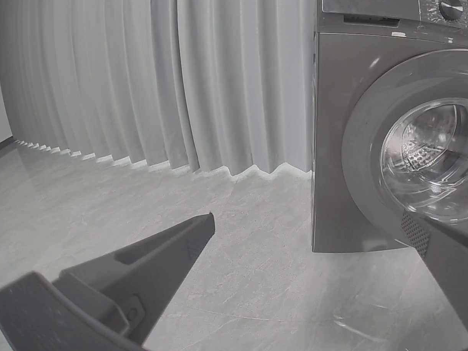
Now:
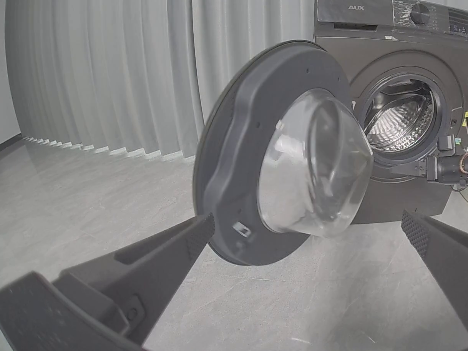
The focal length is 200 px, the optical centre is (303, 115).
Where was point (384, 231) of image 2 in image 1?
[393, 259]
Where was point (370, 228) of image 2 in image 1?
[378, 256]
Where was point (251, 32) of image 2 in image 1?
[243, 29]
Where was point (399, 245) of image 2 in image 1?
[410, 274]
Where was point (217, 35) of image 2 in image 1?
[205, 33]
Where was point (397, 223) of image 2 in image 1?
[408, 248]
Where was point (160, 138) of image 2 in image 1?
[146, 147]
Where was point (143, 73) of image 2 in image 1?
[126, 76]
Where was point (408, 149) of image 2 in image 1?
[426, 169]
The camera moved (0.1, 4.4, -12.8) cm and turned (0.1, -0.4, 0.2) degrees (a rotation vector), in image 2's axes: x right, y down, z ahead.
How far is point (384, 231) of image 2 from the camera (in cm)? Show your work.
In image 1: (393, 259)
Lens distortion: too large to triangulate
Estimated depth: about 71.0 cm
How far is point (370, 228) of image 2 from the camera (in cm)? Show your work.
In image 1: (378, 256)
Lens distortion: too large to triangulate
Estimated depth: about 73.0 cm
